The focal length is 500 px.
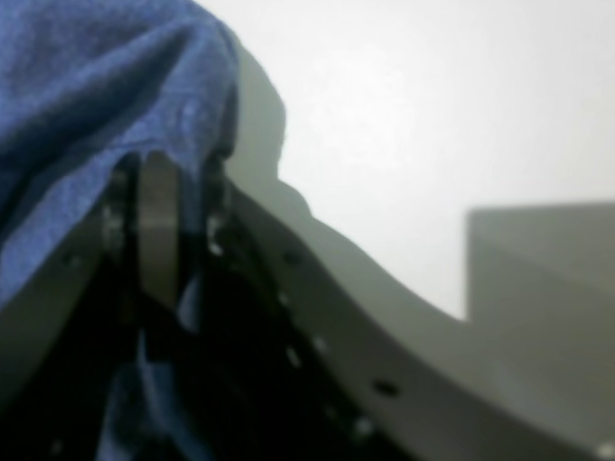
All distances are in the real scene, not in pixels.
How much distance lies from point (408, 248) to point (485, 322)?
2.1cm

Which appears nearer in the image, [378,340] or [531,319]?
[378,340]

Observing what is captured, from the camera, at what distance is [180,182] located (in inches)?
3.84

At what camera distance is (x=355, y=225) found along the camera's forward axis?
0.116 metres

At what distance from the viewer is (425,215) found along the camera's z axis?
0.113 metres

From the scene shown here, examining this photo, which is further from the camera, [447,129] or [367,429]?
[447,129]

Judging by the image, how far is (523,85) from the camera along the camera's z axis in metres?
0.105

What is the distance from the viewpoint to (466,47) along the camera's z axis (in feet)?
0.351

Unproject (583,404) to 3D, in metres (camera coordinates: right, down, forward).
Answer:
(0.052, 0.033, 0.108)

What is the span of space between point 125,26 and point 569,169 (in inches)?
3.93

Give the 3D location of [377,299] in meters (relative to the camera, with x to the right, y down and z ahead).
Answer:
(0.015, 0.015, 0.115)

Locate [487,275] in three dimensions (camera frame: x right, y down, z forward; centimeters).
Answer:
(3.5, 0.9, 11.0)

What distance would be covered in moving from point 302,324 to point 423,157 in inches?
2.18

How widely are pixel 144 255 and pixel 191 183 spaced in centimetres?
1.8

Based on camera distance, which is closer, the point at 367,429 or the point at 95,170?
the point at 367,429

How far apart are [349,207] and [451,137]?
0.026 metres

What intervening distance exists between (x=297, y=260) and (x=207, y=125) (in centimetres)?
3.8

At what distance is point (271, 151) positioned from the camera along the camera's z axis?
4.70 inches

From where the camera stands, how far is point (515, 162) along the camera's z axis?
0.107 metres

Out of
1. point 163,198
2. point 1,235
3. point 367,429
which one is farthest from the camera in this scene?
point 1,235

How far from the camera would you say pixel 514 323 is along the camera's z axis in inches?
4.29

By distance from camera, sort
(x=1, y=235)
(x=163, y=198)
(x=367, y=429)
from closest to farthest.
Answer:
(x=367, y=429) < (x=163, y=198) < (x=1, y=235)

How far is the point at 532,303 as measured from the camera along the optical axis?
10.8 centimetres
